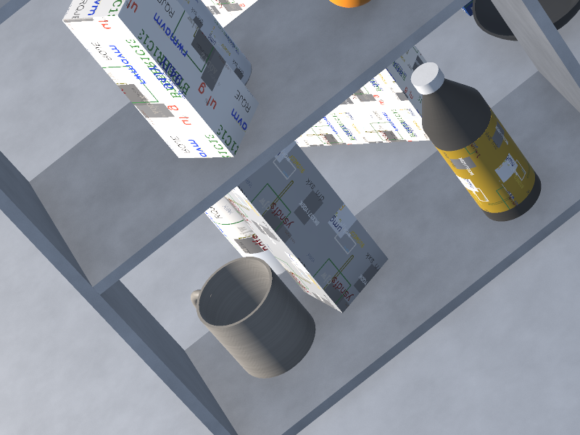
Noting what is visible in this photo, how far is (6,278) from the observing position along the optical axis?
286.7 cm

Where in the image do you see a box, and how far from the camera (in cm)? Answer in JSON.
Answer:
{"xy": [167, 72], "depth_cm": 221.2}

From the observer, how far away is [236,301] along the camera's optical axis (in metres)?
2.556

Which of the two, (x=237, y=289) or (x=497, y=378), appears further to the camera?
(x=237, y=289)

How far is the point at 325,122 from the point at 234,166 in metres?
0.416

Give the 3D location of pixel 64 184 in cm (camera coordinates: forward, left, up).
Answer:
(239.5, 21.9, 3.2)

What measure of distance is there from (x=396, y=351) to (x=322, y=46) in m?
0.338

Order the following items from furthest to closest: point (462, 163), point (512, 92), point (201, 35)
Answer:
point (512, 92)
point (462, 163)
point (201, 35)

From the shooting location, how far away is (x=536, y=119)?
2562mm

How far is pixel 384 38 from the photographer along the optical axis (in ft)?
7.502

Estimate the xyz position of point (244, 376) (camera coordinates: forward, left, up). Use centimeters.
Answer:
(254.7, 4.7, -16.4)

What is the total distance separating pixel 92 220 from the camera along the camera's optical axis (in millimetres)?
2339

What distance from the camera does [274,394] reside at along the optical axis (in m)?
2.509

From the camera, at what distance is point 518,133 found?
2564mm

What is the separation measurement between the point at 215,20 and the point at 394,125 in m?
0.388

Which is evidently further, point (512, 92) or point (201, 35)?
point (512, 92)

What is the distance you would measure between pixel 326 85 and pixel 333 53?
40 millimetres

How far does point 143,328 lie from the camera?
2.416 meters
